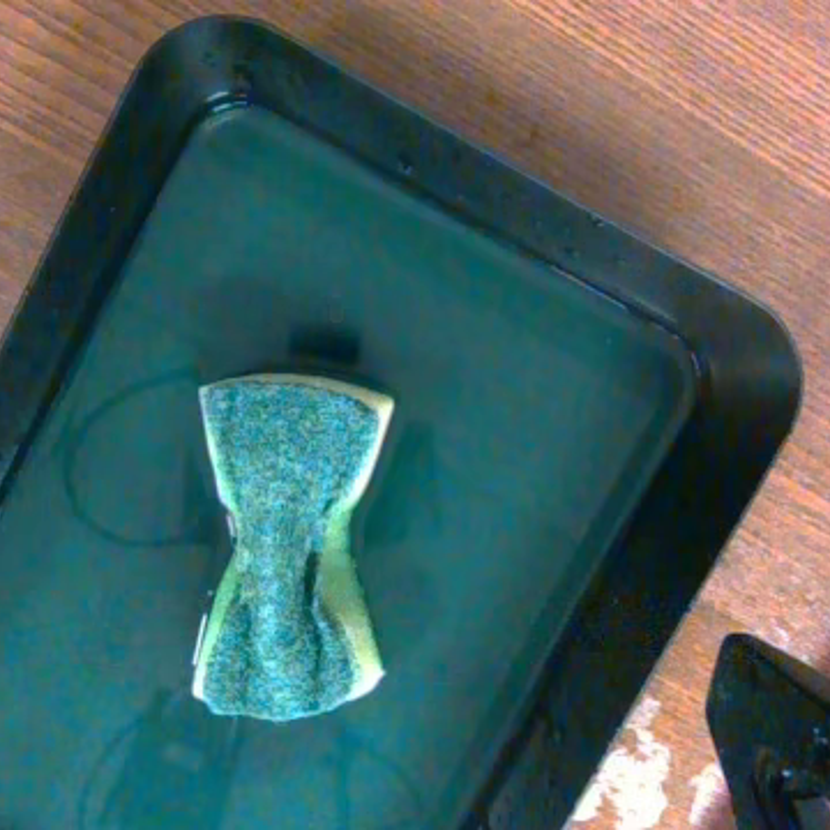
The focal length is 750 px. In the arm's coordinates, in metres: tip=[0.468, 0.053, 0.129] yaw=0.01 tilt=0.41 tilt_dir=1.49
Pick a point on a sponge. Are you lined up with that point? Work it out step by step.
Sponge: at (296, 425)
Where the gripper would land: (326, 522)
Error right in the image ≈ -0.008 m
Error up in the image ≈ 0.027 m
Image right, in the arm's axes = (cos(yaw), sin(yaw)) = (cos(0.01), sin(0.01)) = (1.000, 0.010)
Image up, in the arm's axes = (-sin(yaw), cos(yaw)) = (-0.010, 1.000)
Move = error right * image right + error up * image up = -0.008 * (1.000, 0.010) + 0.027 * (-0.010, 1.000) = (-0.008, 0.027) m
Goal = tip + move = (0.468, 0.053) + (-0.008, 0.027) = (0.460, 0.080) m
Distance to move = sqrt((-0.008)^2 + 0.027^2) = 0.028 m
Lined up (within 0.02 m)? 0.028 >= 0.02, so no
